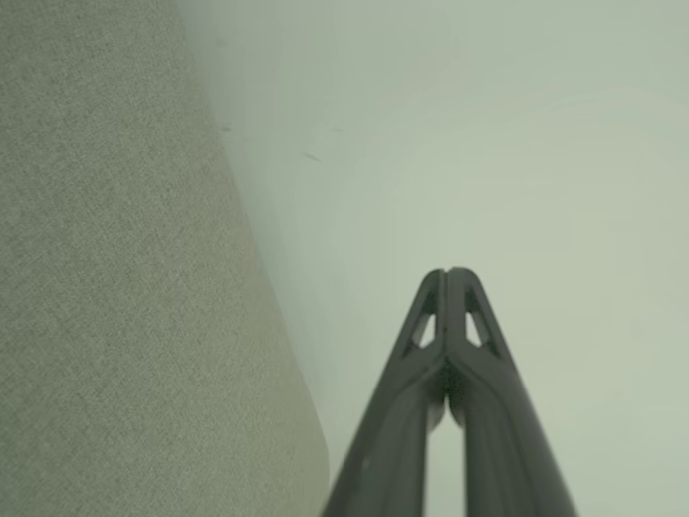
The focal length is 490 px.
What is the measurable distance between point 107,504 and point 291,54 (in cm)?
36.7

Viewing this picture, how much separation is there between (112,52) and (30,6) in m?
0.062

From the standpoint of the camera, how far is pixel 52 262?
0.907ft

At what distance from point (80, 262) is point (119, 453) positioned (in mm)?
129

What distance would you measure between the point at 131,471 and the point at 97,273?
139mm

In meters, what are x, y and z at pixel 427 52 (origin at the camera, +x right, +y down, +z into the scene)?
(0.071, -0.179, 0.410)

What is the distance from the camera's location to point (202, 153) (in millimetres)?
421

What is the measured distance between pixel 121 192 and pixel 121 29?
0.329ft

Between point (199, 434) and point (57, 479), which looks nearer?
point (57, 479)

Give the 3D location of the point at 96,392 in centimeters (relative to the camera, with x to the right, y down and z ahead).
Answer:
(-14.2, 7.8, 31.6)

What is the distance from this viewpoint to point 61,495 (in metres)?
0.294

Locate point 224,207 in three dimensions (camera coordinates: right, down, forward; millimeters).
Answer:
(-106, -46, 466)

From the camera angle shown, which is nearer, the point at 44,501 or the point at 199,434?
the point at 44,501

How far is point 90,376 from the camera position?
310mm

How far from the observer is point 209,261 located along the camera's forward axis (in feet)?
1.441

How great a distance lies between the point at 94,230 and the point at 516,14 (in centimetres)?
33.7

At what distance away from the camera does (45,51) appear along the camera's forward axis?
0.261m

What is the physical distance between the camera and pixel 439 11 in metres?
0.387

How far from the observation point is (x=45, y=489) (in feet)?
0.933

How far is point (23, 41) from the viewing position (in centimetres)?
24.8
